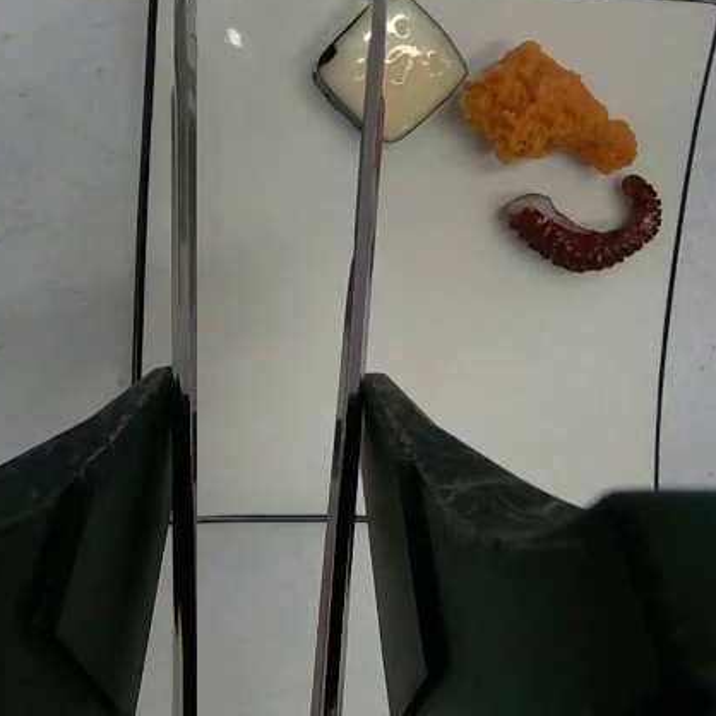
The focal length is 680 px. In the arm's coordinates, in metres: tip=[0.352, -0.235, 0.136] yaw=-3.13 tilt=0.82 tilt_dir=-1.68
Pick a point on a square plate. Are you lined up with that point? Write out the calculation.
Square plate: at (273, 321)
Spot straight below the gripper: (244, 332)
Offset right in the image ≈ 0.012 m
Offset up in the image ≈ 0.004 m
Image right, in the arm's axes = (cos(yaw), sin(yaw)) = (cos(-3.13), sin(-3.13)) = (-1.000, -0.012)
Image up, in the arm's axes = (-sin(yaw), cos(yaw)) = (0.012, -1.000)
Move = offset right × image right + offset up × image up = 0.012 × (-1.000, -0.012) + 0.004 × (0.012, -1.000) = (-0.012, -0.004) m
Target = tip + move = (0.352, -0.235) + (-0.012, -0.004) = (0.340, -0.239) m
Length of the move = √((-0.012)² + (-0.004)²) = 0.013 m
Lined up (within 0.02 m)? 0.013 < 0.02, so yes
